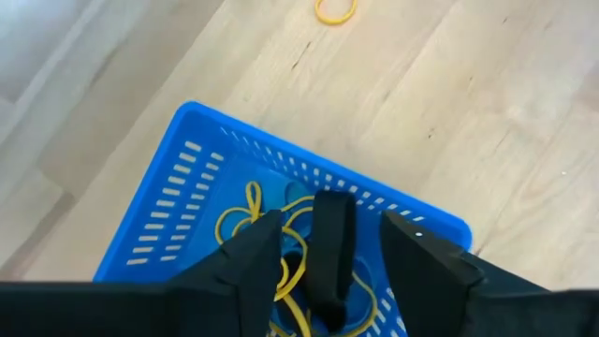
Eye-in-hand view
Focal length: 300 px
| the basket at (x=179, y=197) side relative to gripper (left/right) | Left |
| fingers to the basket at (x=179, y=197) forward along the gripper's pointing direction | 6.3 centimeters |
